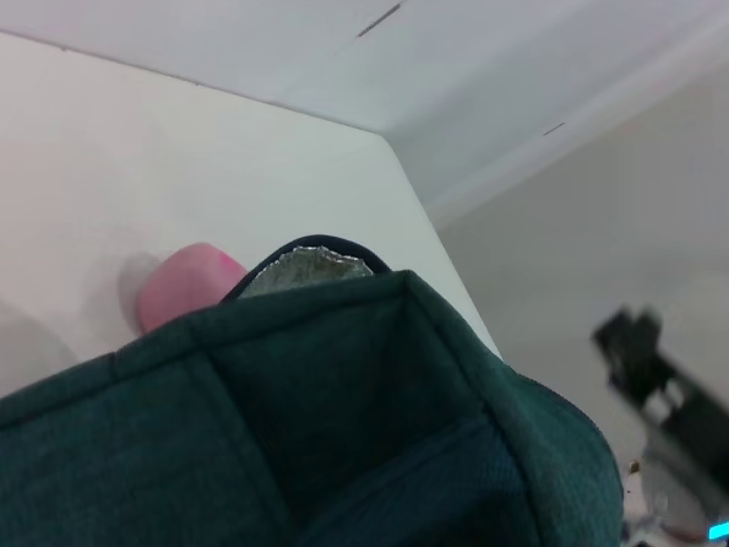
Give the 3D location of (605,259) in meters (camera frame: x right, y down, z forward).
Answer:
(0.486, -0.028, 1.509)

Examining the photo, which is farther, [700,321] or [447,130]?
[700,321]

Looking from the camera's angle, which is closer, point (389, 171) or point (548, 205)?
point (389, 171)

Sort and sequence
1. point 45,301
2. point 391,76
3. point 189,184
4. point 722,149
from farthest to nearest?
point 722,149
point 391,76
point 189,184
point 45,301

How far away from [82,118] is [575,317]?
1263 millimetres

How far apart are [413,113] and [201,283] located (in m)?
0.54

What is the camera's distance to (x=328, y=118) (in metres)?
0.77

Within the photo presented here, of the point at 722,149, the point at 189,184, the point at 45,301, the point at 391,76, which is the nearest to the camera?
the point at 45,301

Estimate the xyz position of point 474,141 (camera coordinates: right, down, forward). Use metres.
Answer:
(0.163, -0.195, 1.107)

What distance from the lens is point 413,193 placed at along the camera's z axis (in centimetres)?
91.1

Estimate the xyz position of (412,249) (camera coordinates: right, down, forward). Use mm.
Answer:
(53, -26, 821)

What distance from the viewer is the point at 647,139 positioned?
4.756 feet

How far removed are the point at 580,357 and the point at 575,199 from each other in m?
0.33

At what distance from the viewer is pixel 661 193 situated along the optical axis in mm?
1458

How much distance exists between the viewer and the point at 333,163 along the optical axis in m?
0.74

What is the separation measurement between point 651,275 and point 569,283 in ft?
0.51

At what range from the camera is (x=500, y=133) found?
1.12 m

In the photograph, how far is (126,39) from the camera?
48.9 cm

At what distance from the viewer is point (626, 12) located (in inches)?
34.04

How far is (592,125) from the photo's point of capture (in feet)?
4.47

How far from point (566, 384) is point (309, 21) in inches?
46.74

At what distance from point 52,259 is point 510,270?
127.8 centimetres

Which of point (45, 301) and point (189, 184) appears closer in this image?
point (45, 301)
